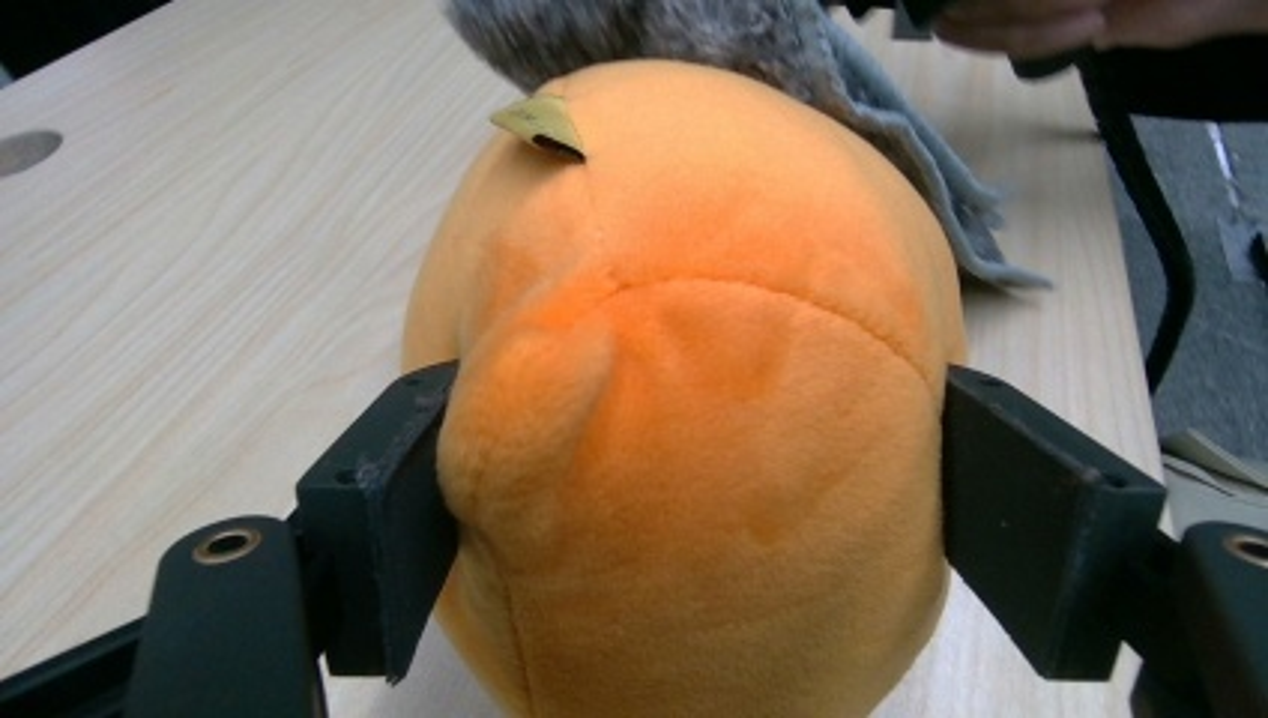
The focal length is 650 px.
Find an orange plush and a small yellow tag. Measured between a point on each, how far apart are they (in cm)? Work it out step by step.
Orange plush: at (689, 291), depth ≈ 6.9 cm
Small yellow tag: at (533, 118), depth ≈ 8.0 cm
Difference across the image ≈ 2.9 cm
Depth difference = 8.0 − 6.9 = 1.1 cm
Straight-line distance = √(difference across the image² + depth difference²) = √(2.9² + 1.1²) = 3.1 cm
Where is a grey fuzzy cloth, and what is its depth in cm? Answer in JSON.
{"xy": [776, 40], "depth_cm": 14.7}
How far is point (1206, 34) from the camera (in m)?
0.20
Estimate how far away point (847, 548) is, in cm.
7.3
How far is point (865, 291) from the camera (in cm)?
7.2
